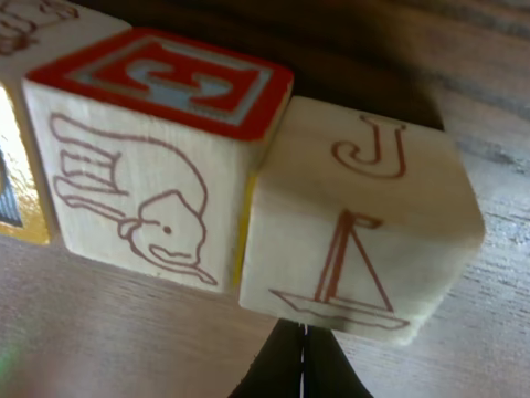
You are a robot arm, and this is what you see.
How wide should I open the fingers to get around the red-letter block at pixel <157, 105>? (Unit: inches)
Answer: 1.1
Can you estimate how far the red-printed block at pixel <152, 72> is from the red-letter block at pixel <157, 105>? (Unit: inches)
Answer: 0.4
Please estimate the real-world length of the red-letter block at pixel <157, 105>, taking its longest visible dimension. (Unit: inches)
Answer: 1.6
